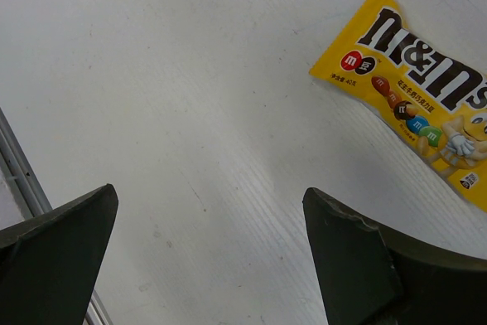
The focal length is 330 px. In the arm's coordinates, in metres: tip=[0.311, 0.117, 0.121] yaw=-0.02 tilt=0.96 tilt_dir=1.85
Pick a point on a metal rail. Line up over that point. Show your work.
Metal rail: at (16, 170)
Spot straight below the gripper: (269, 183)
Gap right in the picture ≈ -0.305 m
Gap up in the picture ≈ 0.004 m
Picture right, in the arm's axes = (cos(yaw), sin(yaw)) = (cos(-0.02), sin(-0.02)) = (1.000, -0.020)
Picture up, in the arm's axes = (-sin(yaw), cos(yaw)) = (0.020, 1.000)
Move = gap right · picture right + gap up · picture up = -0.305 · (1.000, -0.020) + 0.004 · (0.020, 1.000) = (-0.305, 0.010) m
Target = tip + move = (0.311, 0.117) + (-0.305, 0.010) = (0.006, 0.127) m
Distance to move = √((-0.305)² + 0.010²) = 0.305 m
Already lined up (within 0.02 m)? 0.305 ≥ 0.02, so no
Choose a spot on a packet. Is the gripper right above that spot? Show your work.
Packet: at (421, 109)
Spot straight below the gripper: (269, 183)
Gap right in the picture ≈ 0.097 m
Gap up in the picture ≈ 0.048 m
Picture right, in the arm's axes = (cos(yaw), sin(yaw)) = (cos(-0.02), sin(-0.02)) = (1.000, -0.020)
Picture up, in the arm's axes = (-sin(yaw), cos(yaw)) = (0.020, 1.000)
Move = gap right · picture right + gap up · picture up = 0.097 · (1.000, -0.020) + 0.048 · (0.020, 1.000) = (0.098, 0.046) m
Target = tip + move = (0.311, 0.117) + (0.098, 0.046) = (0.409, 0.163) m
Distance to move = √(0.098² + 0.046²) = 0.108 m
Lined up (within 0.02 m)? 0.108 ≥ 0.02, so no
